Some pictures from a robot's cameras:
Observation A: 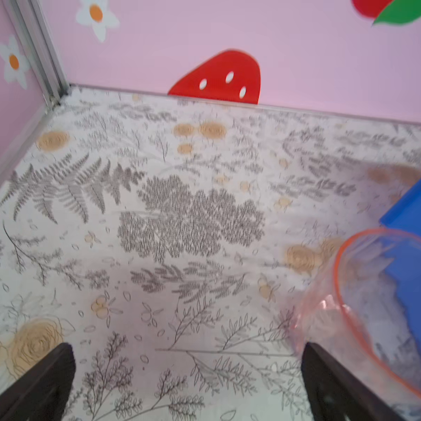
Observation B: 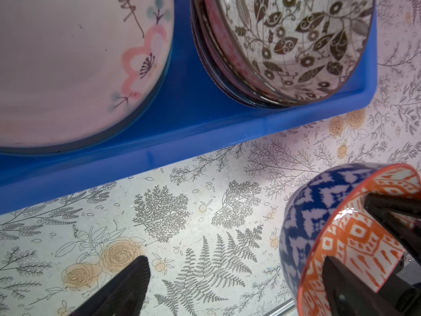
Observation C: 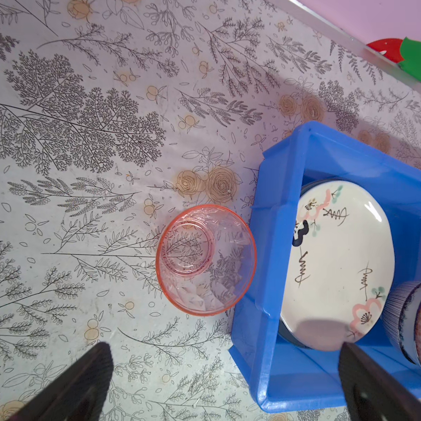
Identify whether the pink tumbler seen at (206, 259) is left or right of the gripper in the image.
left
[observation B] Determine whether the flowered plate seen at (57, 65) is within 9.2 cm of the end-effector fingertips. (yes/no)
no
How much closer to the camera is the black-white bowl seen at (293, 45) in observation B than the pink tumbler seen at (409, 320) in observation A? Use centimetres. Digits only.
4.4
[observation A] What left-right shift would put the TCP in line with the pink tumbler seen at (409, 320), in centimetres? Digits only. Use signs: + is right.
+18.2
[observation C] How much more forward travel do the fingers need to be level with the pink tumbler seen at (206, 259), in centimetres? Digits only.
17.0
